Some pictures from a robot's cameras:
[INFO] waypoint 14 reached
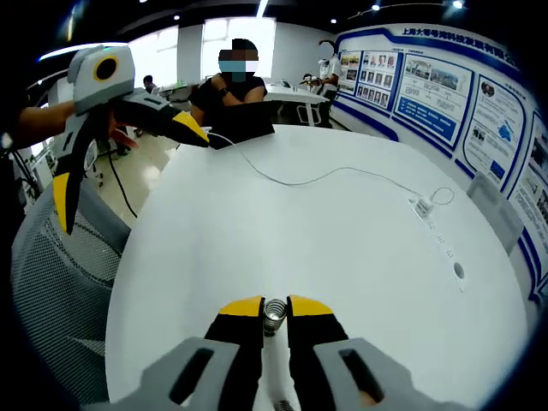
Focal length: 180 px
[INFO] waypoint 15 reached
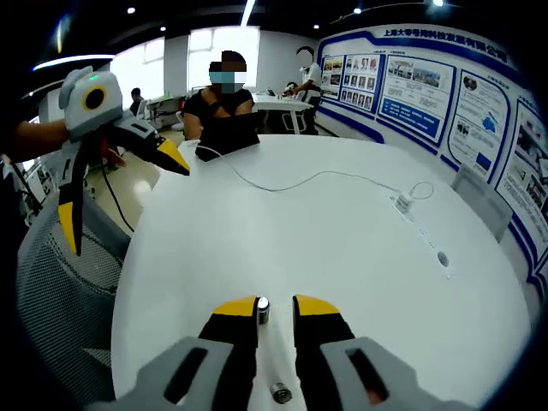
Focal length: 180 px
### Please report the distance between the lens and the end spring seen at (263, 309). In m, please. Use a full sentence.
From the lens, the end spring seen at (263, 309) is about 0.145 metres away.

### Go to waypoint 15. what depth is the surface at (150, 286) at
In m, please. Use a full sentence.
The depth of the surface at (150, 286) is 0.191 metres.

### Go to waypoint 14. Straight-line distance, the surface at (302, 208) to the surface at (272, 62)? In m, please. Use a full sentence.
The distance separating the surface at (302, 208) and the surface at (272, 62) is roughly 4.460 metres.

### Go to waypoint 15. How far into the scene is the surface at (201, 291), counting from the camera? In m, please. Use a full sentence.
In camera coordinates, the surface at (201, 291) has a depth of 0.202 metres.

